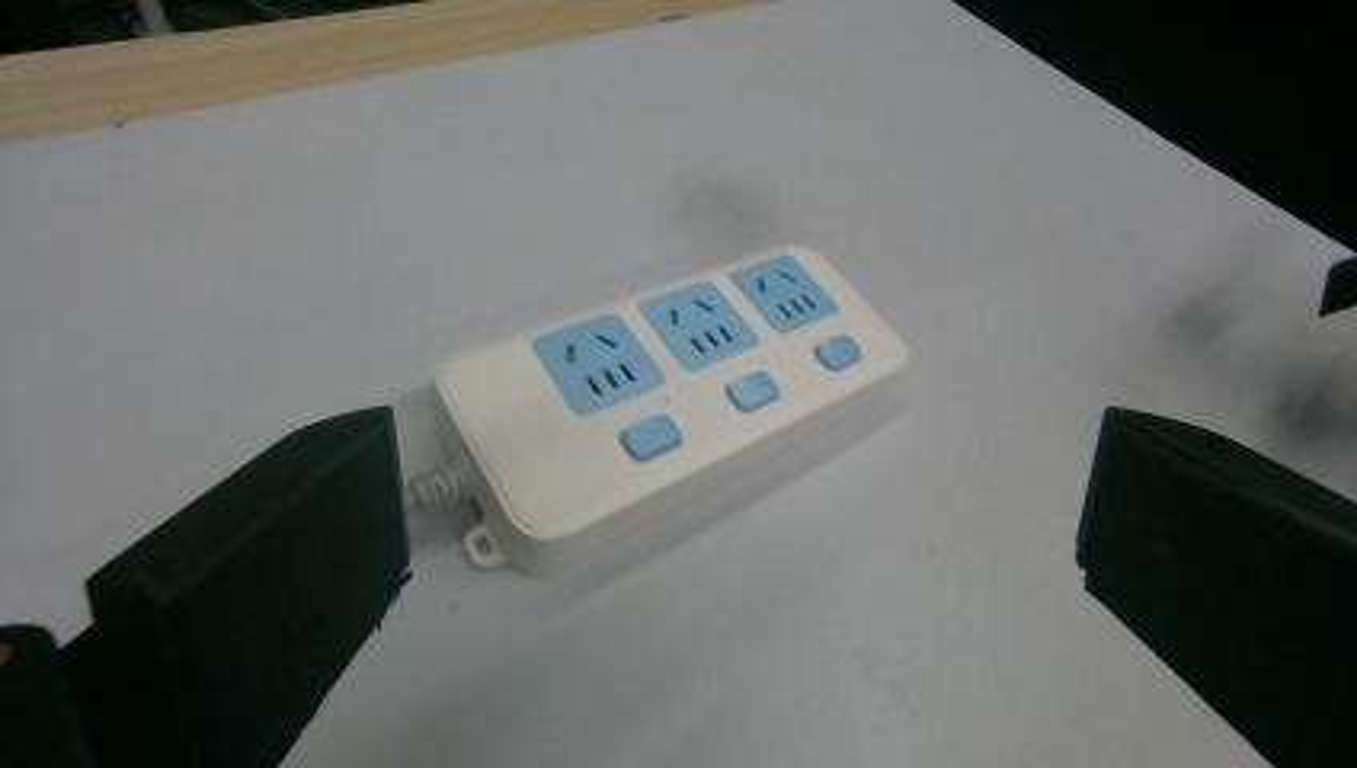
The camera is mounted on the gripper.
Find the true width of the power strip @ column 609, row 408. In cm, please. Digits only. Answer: 7.3
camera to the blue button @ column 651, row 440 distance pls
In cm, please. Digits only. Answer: 21.5
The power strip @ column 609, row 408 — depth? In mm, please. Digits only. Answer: 220
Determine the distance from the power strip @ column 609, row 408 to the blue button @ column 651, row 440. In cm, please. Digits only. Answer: 1.7
